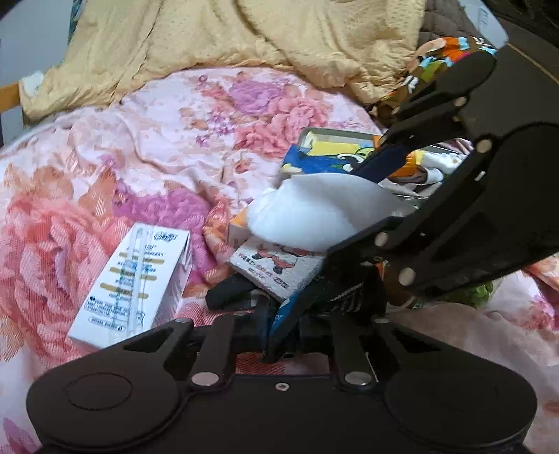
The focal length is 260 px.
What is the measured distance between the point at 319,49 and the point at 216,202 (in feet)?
2.299

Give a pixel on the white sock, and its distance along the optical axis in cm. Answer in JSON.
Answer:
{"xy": [314, 217], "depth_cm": 16.3}

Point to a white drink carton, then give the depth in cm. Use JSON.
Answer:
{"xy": [136, 279], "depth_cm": 15.3}

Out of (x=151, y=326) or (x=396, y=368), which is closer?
(x=396, y=368)

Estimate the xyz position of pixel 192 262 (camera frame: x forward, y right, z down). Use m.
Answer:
(0.215, -0.078, 0.018)

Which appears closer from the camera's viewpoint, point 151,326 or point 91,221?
point 151,326

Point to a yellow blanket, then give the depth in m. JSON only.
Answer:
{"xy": [244, 35], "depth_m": 0.561}

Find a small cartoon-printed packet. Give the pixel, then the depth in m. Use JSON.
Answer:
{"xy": [276, 265], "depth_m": 0.162}

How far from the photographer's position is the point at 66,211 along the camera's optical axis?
162 mm

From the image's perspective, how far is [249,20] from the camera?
58.1 centimetres

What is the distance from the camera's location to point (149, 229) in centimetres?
19.3

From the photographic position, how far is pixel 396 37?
1.814 feet

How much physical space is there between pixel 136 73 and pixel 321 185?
2.078 feet

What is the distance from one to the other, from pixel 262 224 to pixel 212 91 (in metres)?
0.488

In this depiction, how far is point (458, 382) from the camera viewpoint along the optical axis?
0.049 m

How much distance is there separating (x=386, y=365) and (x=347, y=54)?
899 millimetres

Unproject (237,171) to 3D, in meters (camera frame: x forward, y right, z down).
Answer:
(0.371, -0.067, -0.103)

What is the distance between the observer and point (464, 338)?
0.597 ft

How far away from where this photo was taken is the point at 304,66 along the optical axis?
22.11 inches

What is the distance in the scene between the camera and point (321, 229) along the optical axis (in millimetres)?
159

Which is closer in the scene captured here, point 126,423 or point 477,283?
point 126,423
